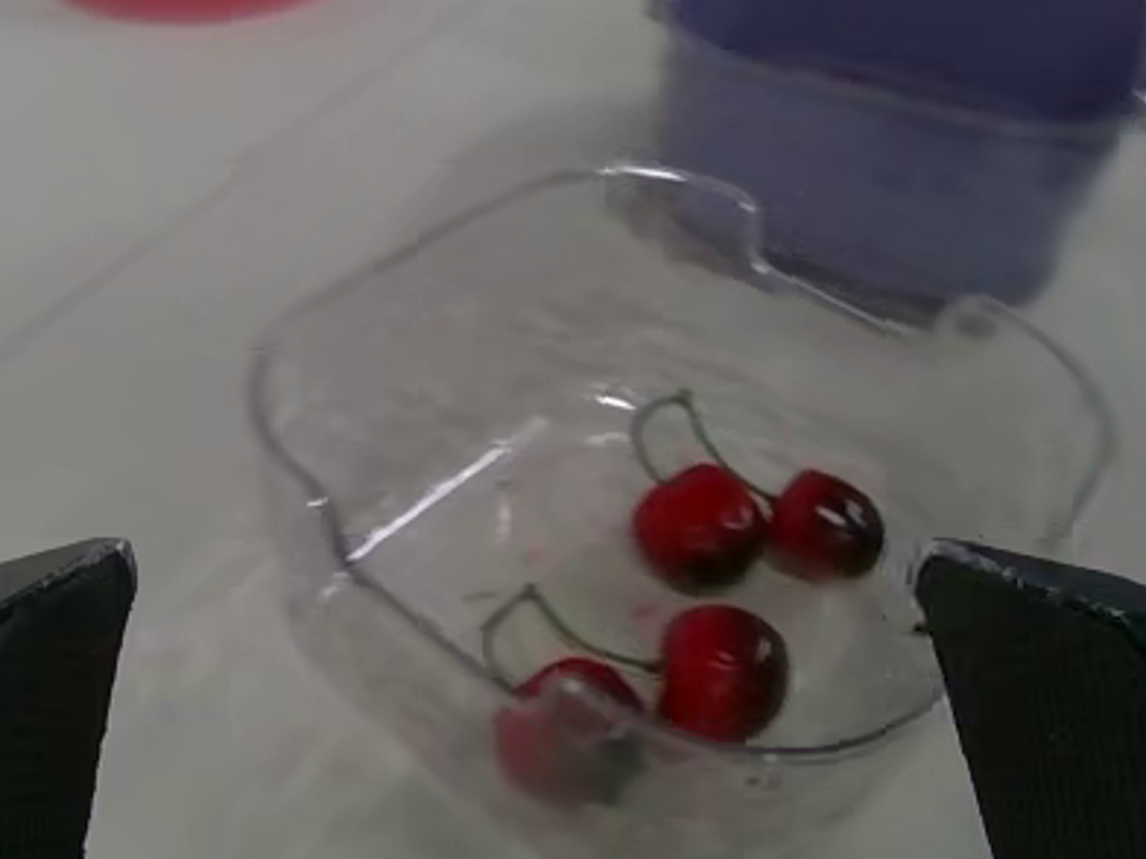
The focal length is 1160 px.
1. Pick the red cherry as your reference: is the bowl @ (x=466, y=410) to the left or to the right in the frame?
Left
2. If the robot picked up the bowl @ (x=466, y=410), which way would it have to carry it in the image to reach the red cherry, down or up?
Down
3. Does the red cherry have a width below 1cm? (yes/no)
No
